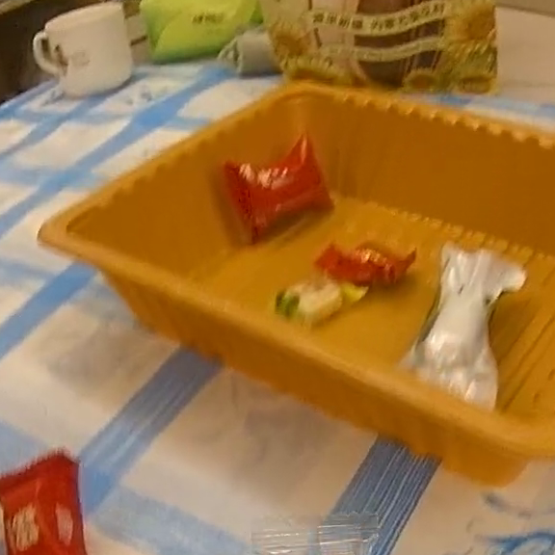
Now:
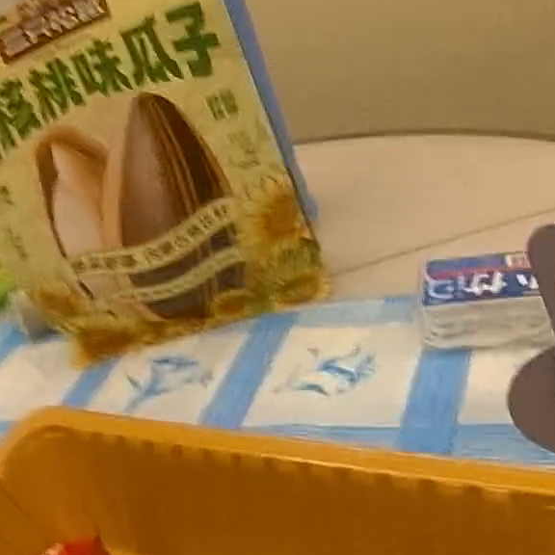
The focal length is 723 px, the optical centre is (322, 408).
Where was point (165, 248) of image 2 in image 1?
[388, 22]
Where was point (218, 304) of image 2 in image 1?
[411, 78]
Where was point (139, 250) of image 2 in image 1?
[368, 18]
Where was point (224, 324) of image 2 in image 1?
[411, 93]
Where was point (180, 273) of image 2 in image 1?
[393, 44]
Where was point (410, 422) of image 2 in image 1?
hidden
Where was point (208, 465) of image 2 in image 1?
[436, 126]
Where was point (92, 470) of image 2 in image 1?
[334, 127]
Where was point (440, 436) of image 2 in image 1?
out of view
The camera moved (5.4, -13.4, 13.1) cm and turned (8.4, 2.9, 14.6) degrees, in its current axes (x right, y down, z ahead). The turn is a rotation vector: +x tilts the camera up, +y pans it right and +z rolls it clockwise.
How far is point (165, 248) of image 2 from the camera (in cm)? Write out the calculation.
Same point in image 1: (388, 22)
Lens distortion: too large to triangulate
Estimated depth: about 43.4 cm
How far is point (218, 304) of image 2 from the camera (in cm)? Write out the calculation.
Same point in image 1: (411, 78)
Lens distortion: too large to triangulate
Estimated depth: about 46.8 cm
